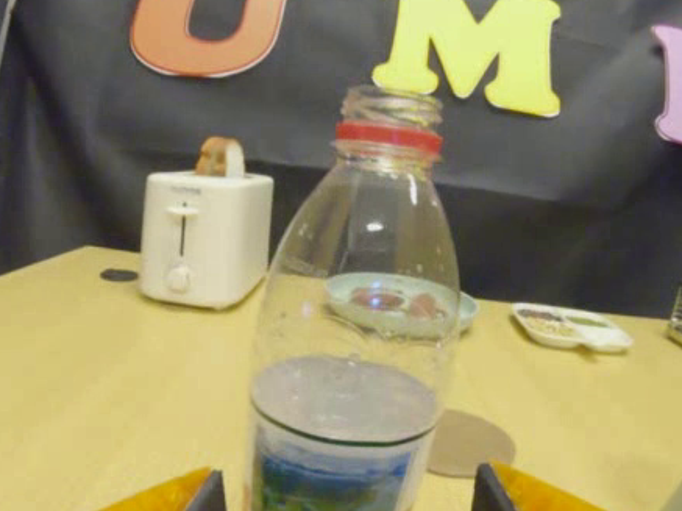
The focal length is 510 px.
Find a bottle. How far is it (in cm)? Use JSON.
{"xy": [359, 305], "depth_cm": 12.9}
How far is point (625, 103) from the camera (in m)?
0.831
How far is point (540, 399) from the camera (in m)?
0.428
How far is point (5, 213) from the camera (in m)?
0.799
